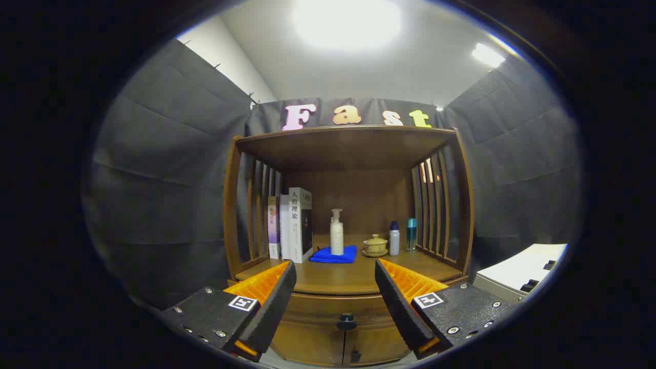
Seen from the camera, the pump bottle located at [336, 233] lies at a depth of 52.2 centimetres.
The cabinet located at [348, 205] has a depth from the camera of 64.2 centimetres.
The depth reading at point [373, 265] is 43.2 centimetres.
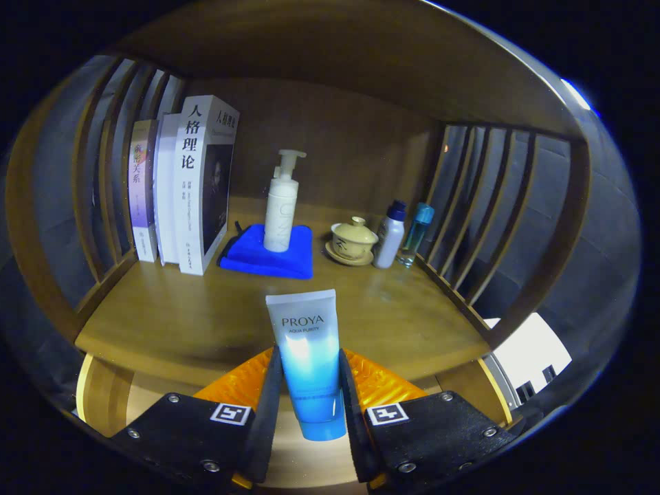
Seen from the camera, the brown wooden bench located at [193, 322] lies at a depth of 19.5 centimetres.
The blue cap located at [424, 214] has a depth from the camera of 38.3 centimetres.
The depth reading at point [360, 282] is 34.0 centimetres.
